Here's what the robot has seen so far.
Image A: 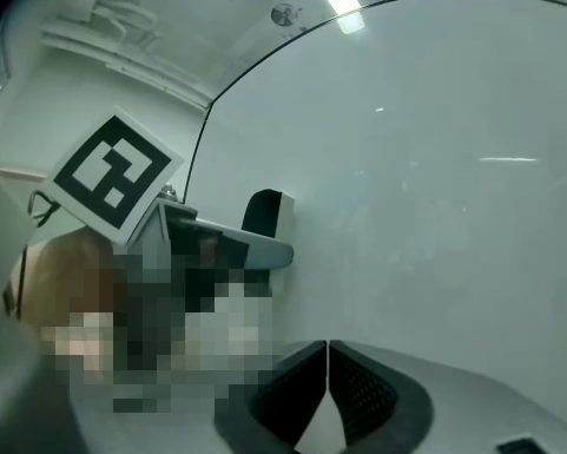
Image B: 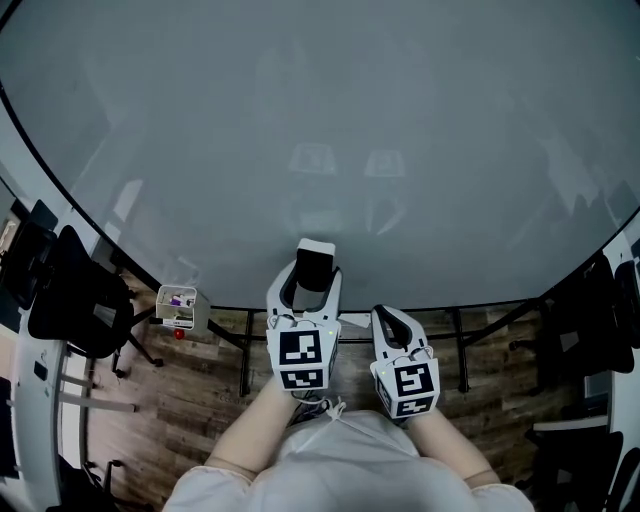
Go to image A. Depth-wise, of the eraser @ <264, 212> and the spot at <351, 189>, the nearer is the spot at <351, 189>.
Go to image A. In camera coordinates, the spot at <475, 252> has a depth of 8.3 cm.
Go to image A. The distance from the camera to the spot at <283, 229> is 19.0 cm.
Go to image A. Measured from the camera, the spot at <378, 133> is 16.0 cm away.
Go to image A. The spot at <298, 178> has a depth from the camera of 21.9 cm.
